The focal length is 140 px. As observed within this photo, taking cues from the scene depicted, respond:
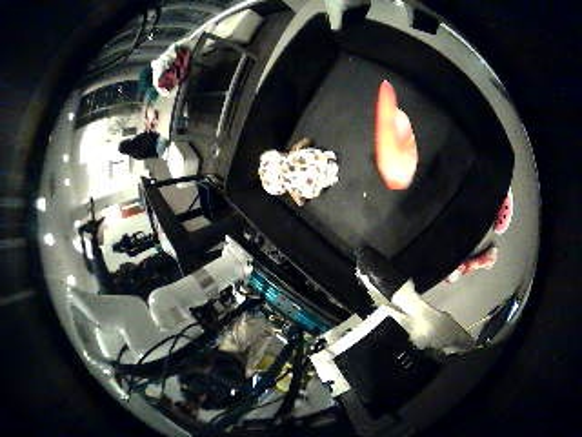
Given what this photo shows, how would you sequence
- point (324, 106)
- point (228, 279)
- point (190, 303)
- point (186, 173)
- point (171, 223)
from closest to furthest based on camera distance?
point (324, 106)
point (190, 303)
point (228, 279)
point (171, 223)
point (186, 173)

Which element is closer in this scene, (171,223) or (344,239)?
(344,239)

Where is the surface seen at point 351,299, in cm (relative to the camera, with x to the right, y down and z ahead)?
(11.9, 15.8, 21.7)

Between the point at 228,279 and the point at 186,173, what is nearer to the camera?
the point at 228,279

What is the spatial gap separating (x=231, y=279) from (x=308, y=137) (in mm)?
467

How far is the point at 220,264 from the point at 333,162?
1.430ft

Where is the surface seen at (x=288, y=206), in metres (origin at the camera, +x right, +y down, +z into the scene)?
(-0.001, -0.023, 0.351)

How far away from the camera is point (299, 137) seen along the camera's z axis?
28.7cm

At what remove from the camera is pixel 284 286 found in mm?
400

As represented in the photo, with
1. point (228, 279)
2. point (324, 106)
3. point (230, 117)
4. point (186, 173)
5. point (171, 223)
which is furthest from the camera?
point (186, 173)

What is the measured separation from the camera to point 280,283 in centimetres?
40.6

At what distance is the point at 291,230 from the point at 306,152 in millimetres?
158

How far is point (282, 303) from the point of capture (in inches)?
16.34

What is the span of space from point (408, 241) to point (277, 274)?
36.3 cm

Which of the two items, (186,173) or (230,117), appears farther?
(186,173)

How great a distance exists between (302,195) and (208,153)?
73.86 inches

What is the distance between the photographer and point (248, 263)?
42.7 centimetres

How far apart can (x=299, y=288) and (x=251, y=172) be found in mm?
357

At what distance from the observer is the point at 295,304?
385mm

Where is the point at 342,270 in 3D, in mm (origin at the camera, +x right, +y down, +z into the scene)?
(116, 117, 269)

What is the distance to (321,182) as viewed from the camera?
239 millimetres

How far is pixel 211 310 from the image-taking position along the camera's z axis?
17.99 inches

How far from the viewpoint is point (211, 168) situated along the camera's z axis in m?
1.60
